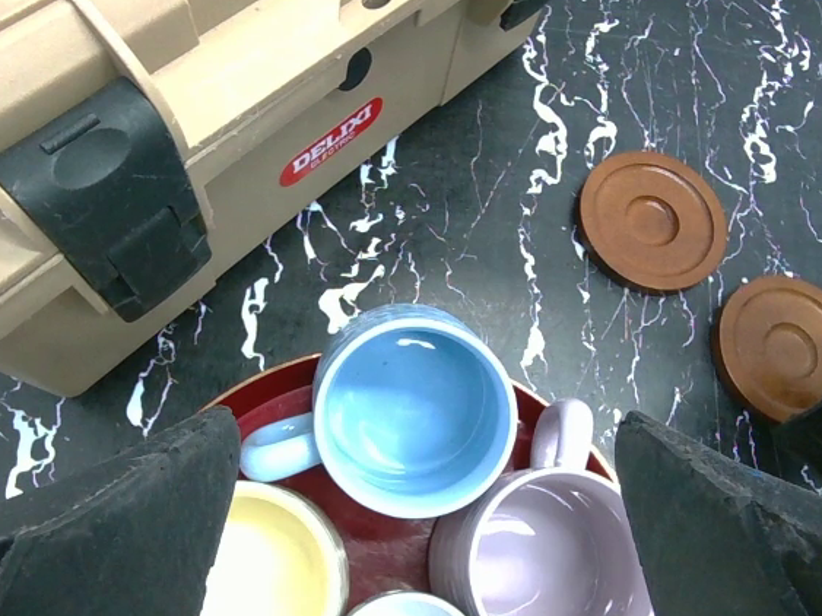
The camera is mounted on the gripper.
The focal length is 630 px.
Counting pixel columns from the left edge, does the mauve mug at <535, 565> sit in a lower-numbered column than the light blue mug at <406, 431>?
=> No
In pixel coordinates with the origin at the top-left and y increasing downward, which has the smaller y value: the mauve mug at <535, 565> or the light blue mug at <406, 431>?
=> The light blue mug
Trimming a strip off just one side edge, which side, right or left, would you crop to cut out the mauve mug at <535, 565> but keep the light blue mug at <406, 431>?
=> Right
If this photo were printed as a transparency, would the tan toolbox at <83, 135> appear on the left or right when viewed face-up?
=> Left
